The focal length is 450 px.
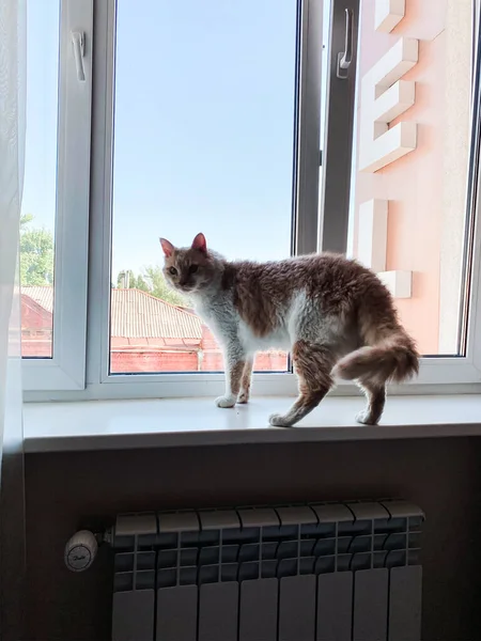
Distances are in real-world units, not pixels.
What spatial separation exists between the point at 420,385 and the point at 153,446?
0.86m

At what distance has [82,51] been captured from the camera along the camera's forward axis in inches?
42.3

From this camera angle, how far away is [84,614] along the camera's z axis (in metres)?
0.96

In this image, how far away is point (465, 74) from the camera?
141 centimetres

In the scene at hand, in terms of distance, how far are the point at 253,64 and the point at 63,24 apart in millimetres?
482

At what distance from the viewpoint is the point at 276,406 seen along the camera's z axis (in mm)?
1129

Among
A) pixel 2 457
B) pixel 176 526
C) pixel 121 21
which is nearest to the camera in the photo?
pixel 2 457

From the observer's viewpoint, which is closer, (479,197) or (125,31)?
(125,31)

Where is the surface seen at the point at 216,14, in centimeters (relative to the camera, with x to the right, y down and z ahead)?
(-6, -81, 117)

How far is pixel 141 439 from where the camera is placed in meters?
0.86

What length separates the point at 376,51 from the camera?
128 cm

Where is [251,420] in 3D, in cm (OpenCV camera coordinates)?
(2, 22, 98)

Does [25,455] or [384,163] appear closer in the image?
[25,455]

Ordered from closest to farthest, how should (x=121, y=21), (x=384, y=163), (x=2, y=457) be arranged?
(x=2, y=457)
(x=121, y=21)
(x=384, y=163)

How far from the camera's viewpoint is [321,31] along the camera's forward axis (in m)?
1.21

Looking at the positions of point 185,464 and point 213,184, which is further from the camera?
point 213,184

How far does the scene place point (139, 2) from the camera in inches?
44.8

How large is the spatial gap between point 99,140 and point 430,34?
105cm

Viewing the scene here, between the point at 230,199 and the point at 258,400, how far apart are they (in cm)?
56

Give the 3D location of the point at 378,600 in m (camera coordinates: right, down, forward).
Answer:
(0.30, 0.61, 0.96)

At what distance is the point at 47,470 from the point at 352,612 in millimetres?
718

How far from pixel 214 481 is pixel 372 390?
16.1 inches

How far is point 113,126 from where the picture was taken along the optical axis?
1147mm
